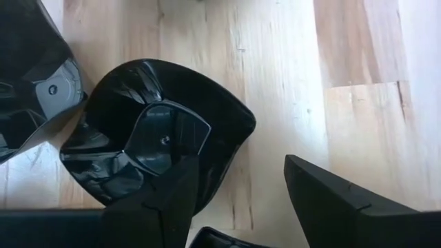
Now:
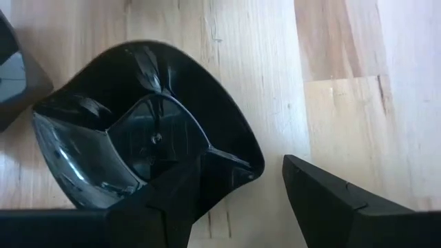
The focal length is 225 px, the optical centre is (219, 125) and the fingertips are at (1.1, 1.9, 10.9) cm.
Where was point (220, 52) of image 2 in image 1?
[244, 61]
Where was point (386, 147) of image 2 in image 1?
[405, 151]
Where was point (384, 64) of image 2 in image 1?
[404, 70]
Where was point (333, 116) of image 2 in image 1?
[352, 120]
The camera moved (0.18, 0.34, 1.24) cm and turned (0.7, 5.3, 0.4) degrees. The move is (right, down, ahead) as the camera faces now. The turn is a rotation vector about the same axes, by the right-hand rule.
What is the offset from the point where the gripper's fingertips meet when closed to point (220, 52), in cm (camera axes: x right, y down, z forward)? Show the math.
Match in image 1: (244, 61)
Lens distortion: small
Without the rotation = (244, 61) rotated by (-0.7, -5.3, -0.4) degrees = (223, 64)
Parallax in y = 64 − 52 = 12 px
Pixels from centre = 64 − 125 = -61 px
Depth = (focal length × move down − pixels from centre × move ahead) ÷ parallax = (225 × 0.34 − (-61) × 1.24) ÷ 12 = (76.5 − (-75.64)) ÷ 12 = 152.14 ÷ 12 = 12.7 cm
Right of the camera = (x − centre x) × depth ÷ focal length = (220 − 219) × 12.7 ÷ 225 = 0.1 cm
Down from the camera = (y − centre y) × depth ÷ focal length = (52 − 125) × 12.7 ÷ 225 = -4.1 cm
From the fingertips = (right, down, depth) − fingertips = (0.1, -4.1, 12.7) − (1.1, 1.9, 10.9) = (-1.0, -6.0, 1.8) cm
Between the fingers? no
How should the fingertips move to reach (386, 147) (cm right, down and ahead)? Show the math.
Match in image 1: (405, 151)
Lens distortion: small
Without the rotation = (405, 151) rotated by (-0.7, -5.3, -0.4) degrees = (373, 151)
Parallax in x = 373 − 386 = -13 px
Pixels from centre = 373 − 219 = 154 px
Depth = (focal length × move right − pixels from centre × move ahead) ÷ parallax = (225 × 0.18 − 154 × 1.24) ÷ (-13) = (40.5 − 190.96) ÷ (-13) = -150.46 ÷ (-13) = 11.6 cm
Right of the camera ≈ 8.8 cm
Down from the camera ≈ 1.2 cm
From the fingertips = (right, down, depth) − fingertips = (8.8, 1.2, 11.6) − (1.1, 1.9, 10.9) = (7.7, -0.7, 0.7) cm
Between the fingers? no
